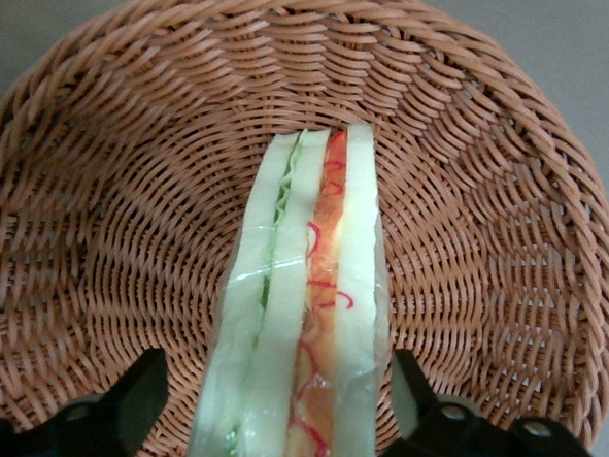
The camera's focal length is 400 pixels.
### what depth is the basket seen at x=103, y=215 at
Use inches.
Its depth is about 8.2 inches.

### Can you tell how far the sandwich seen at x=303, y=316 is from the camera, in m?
Roughly 0.123 meters from the viewpoint.

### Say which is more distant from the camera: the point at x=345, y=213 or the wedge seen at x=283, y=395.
The point at x=345, y=213 is deeper.

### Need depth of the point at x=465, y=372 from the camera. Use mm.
210 millimeters.

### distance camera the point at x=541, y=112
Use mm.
155 millimeters, roughly.

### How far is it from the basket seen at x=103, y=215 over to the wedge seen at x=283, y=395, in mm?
Just about 148 millimeters.

